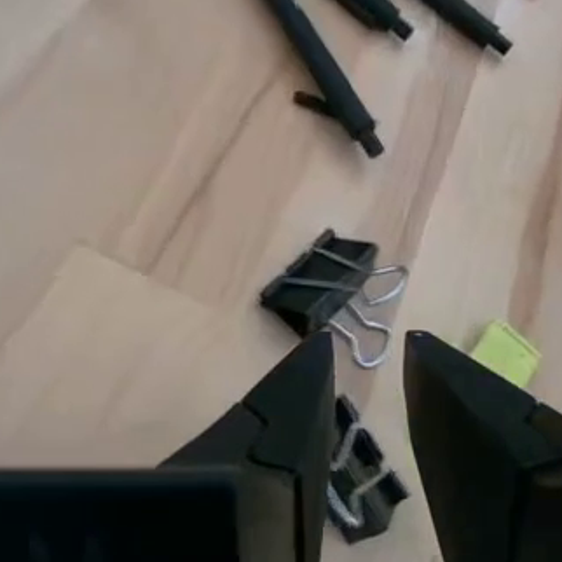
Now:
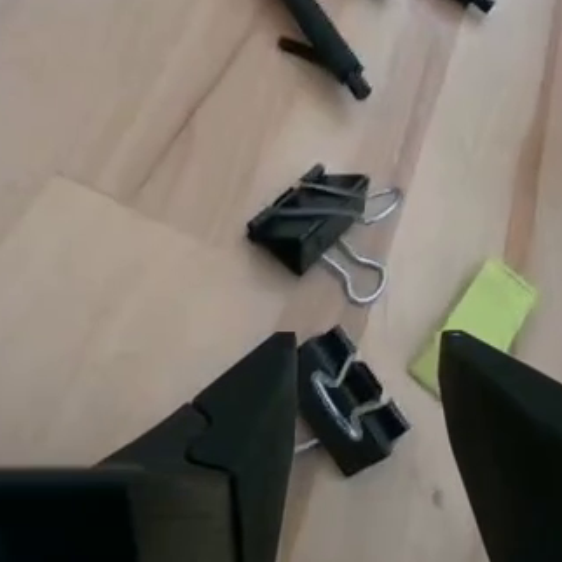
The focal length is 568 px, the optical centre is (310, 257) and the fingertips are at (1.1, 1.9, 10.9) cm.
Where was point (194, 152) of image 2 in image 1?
[211, 217]
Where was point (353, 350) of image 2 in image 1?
[357, 418]
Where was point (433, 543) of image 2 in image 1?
out of view
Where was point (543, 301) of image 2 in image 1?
[547, 364]
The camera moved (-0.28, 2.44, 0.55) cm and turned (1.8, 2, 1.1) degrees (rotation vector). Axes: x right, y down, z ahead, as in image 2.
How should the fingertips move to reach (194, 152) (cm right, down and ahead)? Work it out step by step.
In image 1: (211, 217)
Lens distortion: small
With the camera's turn undone = (211, 217) rotated by (-1.8, -2, -1.1) degrees = (190, 237)
Disparity in y = 237 − 152 = 85 px
Pixels from centre = 237 − 257 = -20 px
Depth = (focal length × move down − pixels from centre × move ahead) ÷ disparity = (568 × 2.44 − (-20) × 0.55) ÷ 85 = (1385.92 − (-11)) ÷ 85 = 1396.92 ÷ 85 = 16.4 cm
Right of the camera = (x − centre x) × depth ÷ focal length = (194 − 310) × 16.4 ÷ 568 = -3.3 cm
Down from the camera = (y − centre y) × depth ÷ focal length = (152 − 257) × 16.4 ÷ 568 = -3.0 cm
Offset = (right, down, depth) − fingertips = (-3.3, -3.0, 16.4) − (1.1, 1.9, 10.9) = (-4.4, -4.9, 5.5) cm
Would the fingertips close on that exact spot? no
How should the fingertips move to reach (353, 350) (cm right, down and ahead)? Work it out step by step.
In image 1: (357, 418)
Lens distortion: small
With the camera's turn undone = (357, 418) rotated by (-1.8, -2, -1.1) degrees = (341, 436)
Disparity in y = 436 − 350 = 86 px
Pixels from centre = 436 − 257 = 179 px
Depth = (focal length × move down − pixels from centre × move ahead) ÷ disparity = (568 × 2.44 − 179 × 0.55) ÷ 86 = (1385.92 − 98.45) ÷ 86 = 1287.47 ÷ 86 = 15.0 cm
Right of the camera = (x − centre x) × depth ÷ focal length = (353 − 310) × 15.0 ÷ 568 = 1.1 cm
Down from the camera = (y − centre y) × depth ÷ focal length = (350 − 257) × 15.0 ÷ 568 = 2.5 cm
Offset = (right, down, depth) − fingertips = (1.1, 2.5, 15.0) − (1.1, 1.9, 10.9) = (0.0, 0.6, 4.1) cm
Would the fingertips close on that exact spot? no
